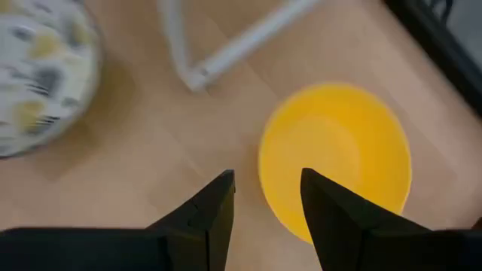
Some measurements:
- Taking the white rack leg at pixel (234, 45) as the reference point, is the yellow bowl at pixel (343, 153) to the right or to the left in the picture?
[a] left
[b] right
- [b] right
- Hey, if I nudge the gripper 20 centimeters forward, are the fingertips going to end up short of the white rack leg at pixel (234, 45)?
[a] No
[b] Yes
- [a] No
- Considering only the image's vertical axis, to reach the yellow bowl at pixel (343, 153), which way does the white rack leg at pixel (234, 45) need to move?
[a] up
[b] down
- [b] down
